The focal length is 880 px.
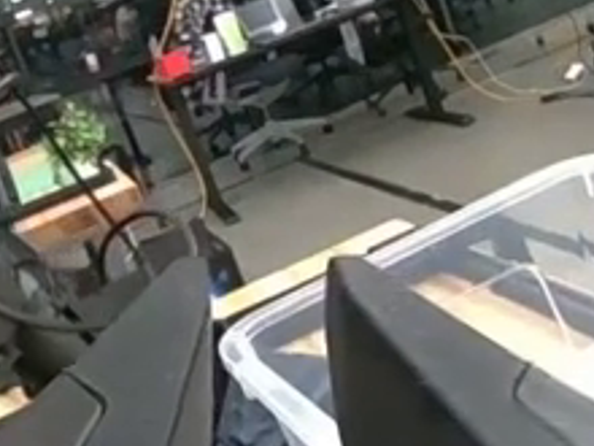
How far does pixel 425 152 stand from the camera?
14.030ft

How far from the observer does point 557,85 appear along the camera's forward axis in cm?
460.8

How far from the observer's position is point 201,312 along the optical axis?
0.09 m

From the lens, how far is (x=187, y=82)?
4.50 meters

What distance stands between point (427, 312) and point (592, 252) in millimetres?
462

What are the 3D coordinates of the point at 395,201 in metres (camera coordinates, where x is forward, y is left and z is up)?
(3.730, -0.398, 0.098)

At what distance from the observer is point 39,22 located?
14.784 ft

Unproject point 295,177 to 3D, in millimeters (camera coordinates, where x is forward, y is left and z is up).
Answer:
(4649, 20, 249)

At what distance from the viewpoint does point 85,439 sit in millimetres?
64

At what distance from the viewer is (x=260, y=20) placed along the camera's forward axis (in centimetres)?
453.3

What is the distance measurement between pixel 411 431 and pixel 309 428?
0.892 feet

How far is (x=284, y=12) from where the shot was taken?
180.10 inches

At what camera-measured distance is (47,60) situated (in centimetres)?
452.9

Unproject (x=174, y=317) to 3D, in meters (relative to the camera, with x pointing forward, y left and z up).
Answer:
(0.087, 0.012, -0.009)

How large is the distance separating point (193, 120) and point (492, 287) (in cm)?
436.6
